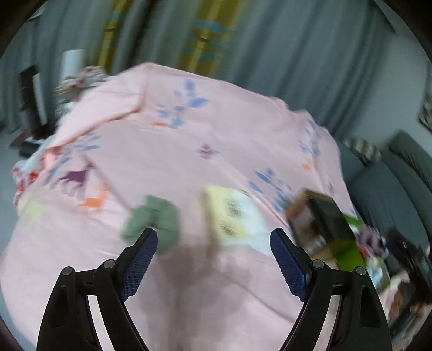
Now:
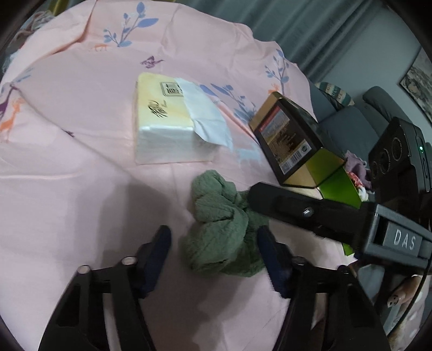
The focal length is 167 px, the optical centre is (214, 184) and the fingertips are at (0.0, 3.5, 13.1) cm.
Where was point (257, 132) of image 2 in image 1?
[291, 221]
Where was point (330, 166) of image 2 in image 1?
[341, 248]
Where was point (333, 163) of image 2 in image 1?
[345, 245]
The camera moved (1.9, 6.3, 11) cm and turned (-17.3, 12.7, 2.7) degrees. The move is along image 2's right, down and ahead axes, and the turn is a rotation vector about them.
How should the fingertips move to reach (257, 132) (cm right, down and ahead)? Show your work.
In image 1: (291, 221)
Lens distortion: too large to triangulate
Estimated depth ≈ 29.2 cm
Right of the camera ≈ 8.0 cm
Down from the camera ≈ -9.6 cm
From the fingertips = (right, down, depth) - fingertips = (8.0, -9.6, 29.2) - (0.0, 3.5, 13.1) = (8.0, -13.1, 16.1) cm
Between the fingers? no
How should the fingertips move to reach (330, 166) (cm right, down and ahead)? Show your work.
In image 1: (341, 248)
Lens distortion: too large to triangulate
Estimated depth ≈ 23.3 cm
Right of the camera ≈ 19.8 cm
Down from the camera ≈ -3.0 cm
From the fingertips = (right, down, depth) - fingertips = (19.8, -3.0, 23.3) - (0.0, 3.5, 13.1) = (19.8, -6.5, 10.2) cm
Between the fingers? no
